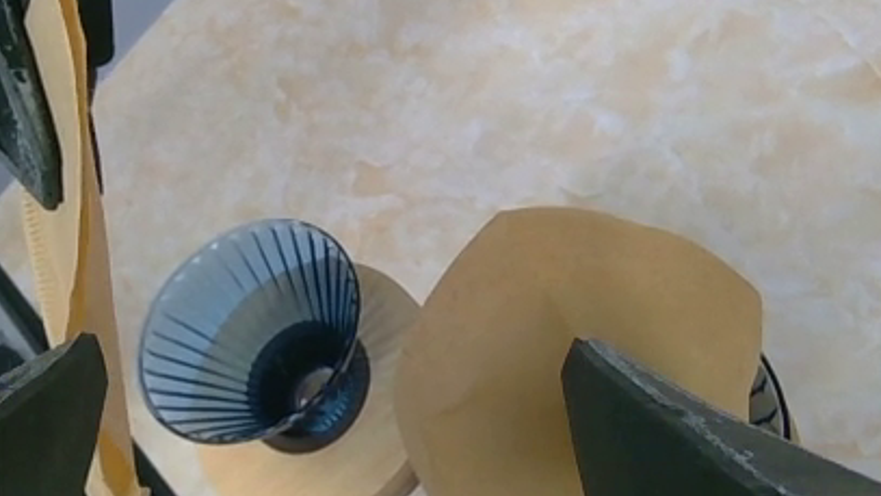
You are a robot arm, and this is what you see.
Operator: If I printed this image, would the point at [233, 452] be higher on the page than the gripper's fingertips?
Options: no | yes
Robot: no
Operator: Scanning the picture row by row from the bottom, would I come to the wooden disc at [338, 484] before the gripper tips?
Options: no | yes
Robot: yes
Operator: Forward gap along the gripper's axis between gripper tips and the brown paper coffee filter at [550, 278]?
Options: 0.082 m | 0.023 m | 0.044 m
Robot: 0.082 m
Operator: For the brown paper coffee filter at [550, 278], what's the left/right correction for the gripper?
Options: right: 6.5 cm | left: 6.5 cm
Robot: right: 6.5 cm
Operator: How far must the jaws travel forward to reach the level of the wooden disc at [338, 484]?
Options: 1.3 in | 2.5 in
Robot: 2.5 in
